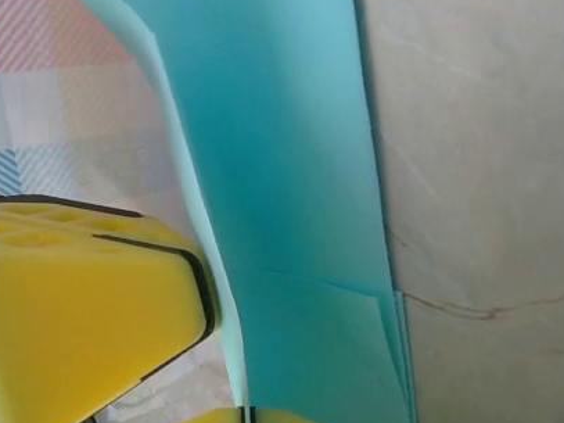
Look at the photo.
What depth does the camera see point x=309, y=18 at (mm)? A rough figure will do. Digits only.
83
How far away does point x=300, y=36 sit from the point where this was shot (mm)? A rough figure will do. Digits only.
85
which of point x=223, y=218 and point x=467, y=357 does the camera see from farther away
point x=223, y=218
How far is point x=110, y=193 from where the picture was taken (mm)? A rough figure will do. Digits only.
228
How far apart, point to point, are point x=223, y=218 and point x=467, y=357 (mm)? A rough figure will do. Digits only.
48
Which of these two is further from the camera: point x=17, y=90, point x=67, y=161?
point x=17, y=90
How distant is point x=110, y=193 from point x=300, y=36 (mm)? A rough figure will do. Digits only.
163
